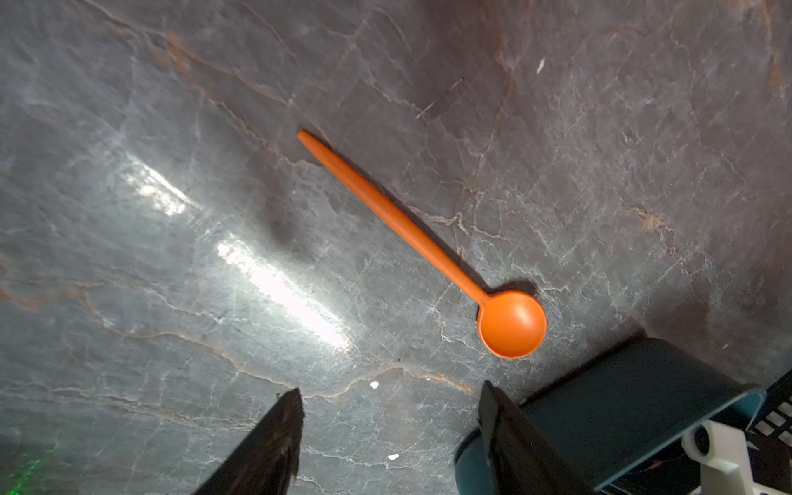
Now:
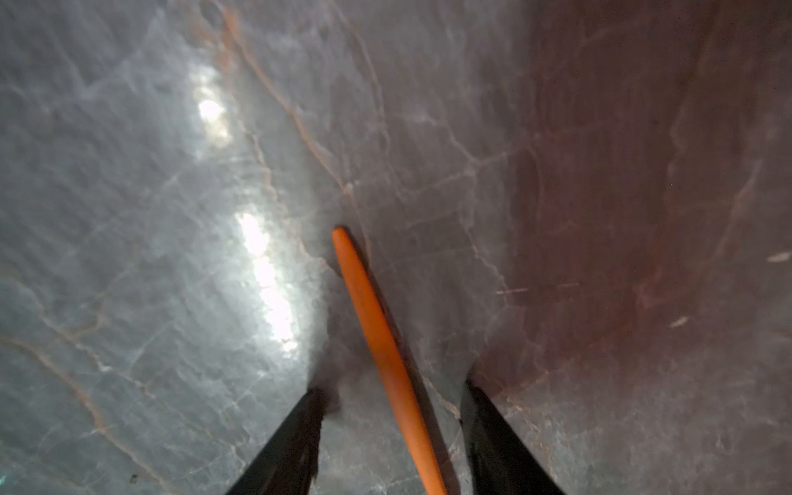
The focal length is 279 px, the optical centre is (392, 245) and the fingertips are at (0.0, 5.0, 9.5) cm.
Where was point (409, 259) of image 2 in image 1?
[352, 127]
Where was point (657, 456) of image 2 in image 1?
[593, 174]
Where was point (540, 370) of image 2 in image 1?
[477, 156]
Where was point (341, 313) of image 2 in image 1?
[334, 191]
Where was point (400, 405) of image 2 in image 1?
[409, 236]
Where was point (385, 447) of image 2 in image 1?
[417, 275]
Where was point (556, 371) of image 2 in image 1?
[488, 150]
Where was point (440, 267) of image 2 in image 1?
[373, 121]
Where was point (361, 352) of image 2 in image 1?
[361, 211]
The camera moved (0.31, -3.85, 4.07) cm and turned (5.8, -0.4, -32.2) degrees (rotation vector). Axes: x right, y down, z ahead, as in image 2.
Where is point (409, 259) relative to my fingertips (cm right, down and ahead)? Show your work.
Match in image 1: (352, 127)
Lens distortion: small, but non-square pixels can throw off triangulation
Depth by eye ≈ 7.5 cm
Right of the camera = (x - centre x) · depth / focal length = (409 - 392) · 7.5 / 279 = 0.5 cm
Down from the camera = (y - centre y) · depth / focal length = (259 - 245) · 7.5 / 279 = 0.4 cm
Offset = (right, down, depth) - fingertips = (0.5, 0.4, 7.5) - (0.0, 5.0, 9.5) = (0.5, -4.6, -2.0) cm
Between the fingers? no
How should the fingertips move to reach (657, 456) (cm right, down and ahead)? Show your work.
Match in image 1: (593, 174)
Lens distortion: small, but non-square pixels can throw off triangulation
Depth by eye ≈ 11.6 cm
Right of the camera ≈ 11.1 cm
Down from the camera ≈ 8.3 cm
Offset = (right, down, depth) - fingertips = (11.1, 8.3, 11.6) - (0.0, 5.0, 9.5) = (11.1, 3.3, 2.1) cm
Between the fingers? no
